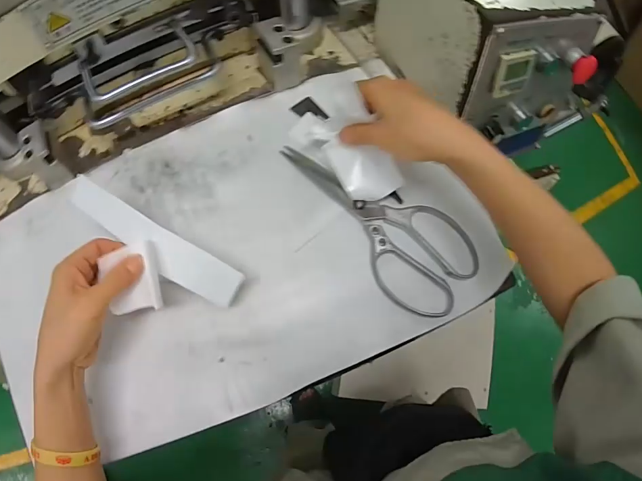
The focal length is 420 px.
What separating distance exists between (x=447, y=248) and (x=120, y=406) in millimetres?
339

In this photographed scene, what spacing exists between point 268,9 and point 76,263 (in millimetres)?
380

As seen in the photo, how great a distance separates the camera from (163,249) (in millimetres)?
309

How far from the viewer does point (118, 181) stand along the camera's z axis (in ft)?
1.30

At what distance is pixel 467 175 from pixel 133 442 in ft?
1.19

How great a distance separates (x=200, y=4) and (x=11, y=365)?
1.392 feet

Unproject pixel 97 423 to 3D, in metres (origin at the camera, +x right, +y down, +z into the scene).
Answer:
(-0.204, 0.171, 0.322)

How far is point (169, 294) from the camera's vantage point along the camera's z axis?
0.36 meters

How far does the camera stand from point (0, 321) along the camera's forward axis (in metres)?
0.34

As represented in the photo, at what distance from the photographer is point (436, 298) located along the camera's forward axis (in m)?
0.37

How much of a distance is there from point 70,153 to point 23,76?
132 millimetres

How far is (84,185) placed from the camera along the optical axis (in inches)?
11.76

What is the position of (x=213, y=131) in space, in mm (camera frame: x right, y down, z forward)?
(-111, -118, 425)

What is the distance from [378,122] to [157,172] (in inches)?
8.90

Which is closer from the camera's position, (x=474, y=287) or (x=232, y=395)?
(x=232, y=395)

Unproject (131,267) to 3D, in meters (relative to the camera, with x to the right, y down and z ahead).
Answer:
(-0.144, 0.020, 0.296)

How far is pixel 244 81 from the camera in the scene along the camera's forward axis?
449 millimetres

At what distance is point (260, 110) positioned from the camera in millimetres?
435

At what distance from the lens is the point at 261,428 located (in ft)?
3.92
